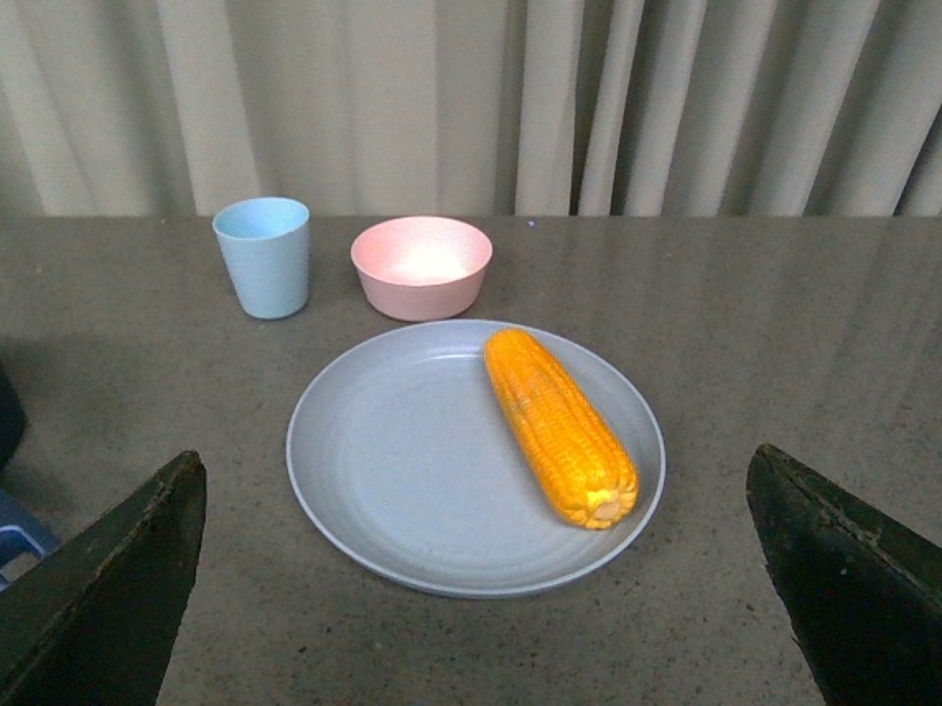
1. Which sideways nudge to the cup is the risky one with the corn nearby, left or right from the camera's view?
right
2. If the image were mirrored left-to-right, which side would the cup be on relative to the corn, right or left?
right
3. Reading the image from its top edge downward, does the cup come after the corn?
no
4. Scanning the photo bottom row first and moving up, which gets encountered later, the corn or the cup?
the cup
5. Stretching a string straight from the camera to each, which of the corn or the cup needs less string?
the corn
